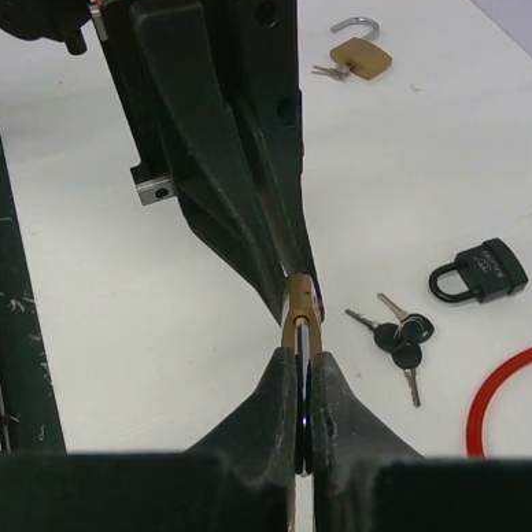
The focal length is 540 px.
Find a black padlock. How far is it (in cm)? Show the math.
Position in the image: (490, 270)
Edges: (434, 296), (517, 259)
Apparent span = sqrt((517 - 434)**2 + (296 - 259)**2) = 91 px
Actual span ~ 8.8 cm
Depth = focal length * actual span / apparent span = 540 * 8.8 / 91 = 52.2 cm
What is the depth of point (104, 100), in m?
0.629
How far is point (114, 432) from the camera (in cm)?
41.5
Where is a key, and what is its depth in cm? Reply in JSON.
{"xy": [407, 357], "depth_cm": 46.6}
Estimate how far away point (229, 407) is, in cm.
43.4
